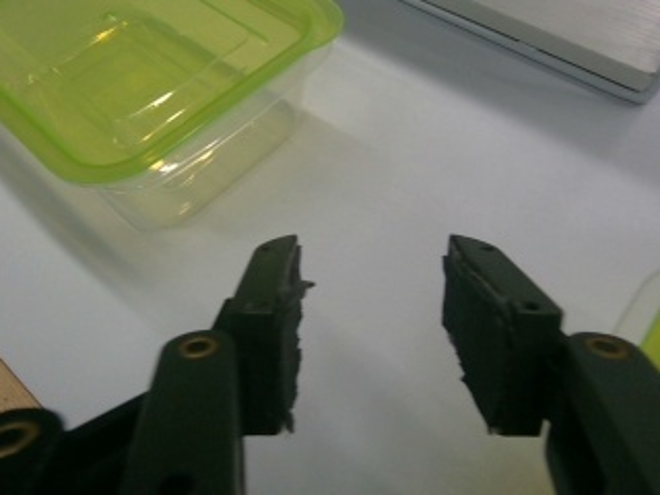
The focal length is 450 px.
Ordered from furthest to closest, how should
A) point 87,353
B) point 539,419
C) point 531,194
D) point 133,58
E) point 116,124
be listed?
1. point 133,58
2. point 116,124
3. point 531,194
4. point 87,353
5. point 539,419

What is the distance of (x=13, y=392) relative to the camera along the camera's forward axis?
6.44 inches

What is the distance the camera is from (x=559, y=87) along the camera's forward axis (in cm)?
20.9

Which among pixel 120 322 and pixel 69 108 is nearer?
pixel 120 322

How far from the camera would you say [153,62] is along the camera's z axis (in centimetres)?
22.9

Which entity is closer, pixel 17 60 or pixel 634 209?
pixel 634 209

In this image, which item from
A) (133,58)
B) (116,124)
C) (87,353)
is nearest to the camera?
(87,353)

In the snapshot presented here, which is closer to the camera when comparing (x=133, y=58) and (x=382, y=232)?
(x=382, y=232)

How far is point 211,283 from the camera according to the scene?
0.556 ft

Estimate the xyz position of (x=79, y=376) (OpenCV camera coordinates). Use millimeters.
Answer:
(-86, 44, 155)

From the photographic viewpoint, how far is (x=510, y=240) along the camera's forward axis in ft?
0.567

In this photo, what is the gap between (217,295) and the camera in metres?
0.167

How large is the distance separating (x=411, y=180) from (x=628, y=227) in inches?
3.40

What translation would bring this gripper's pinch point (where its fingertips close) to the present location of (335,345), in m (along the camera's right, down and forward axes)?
(-0.008, 0.028, 0.044)

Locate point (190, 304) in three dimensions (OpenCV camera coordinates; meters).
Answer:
(-0.051, 0.021, 0.166)

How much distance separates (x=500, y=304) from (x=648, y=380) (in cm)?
2.3

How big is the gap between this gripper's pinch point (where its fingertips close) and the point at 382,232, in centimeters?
6.7

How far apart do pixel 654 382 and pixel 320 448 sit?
0.340 feet

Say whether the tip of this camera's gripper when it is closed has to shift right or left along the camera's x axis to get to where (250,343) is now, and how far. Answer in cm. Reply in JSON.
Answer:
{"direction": "left", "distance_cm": 2.3}

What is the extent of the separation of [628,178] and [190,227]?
18.2 cm

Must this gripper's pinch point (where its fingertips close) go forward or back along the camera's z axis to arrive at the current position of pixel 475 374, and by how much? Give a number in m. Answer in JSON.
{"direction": "back", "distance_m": 0.029}

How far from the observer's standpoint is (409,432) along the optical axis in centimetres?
14.2

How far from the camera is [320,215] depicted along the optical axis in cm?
18.1

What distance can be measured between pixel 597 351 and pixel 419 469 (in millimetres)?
88

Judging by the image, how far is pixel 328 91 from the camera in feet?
0.705

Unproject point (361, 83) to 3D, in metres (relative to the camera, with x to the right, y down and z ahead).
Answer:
(0.016, -0.079, 0.216)

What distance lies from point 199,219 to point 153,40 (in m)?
0.119
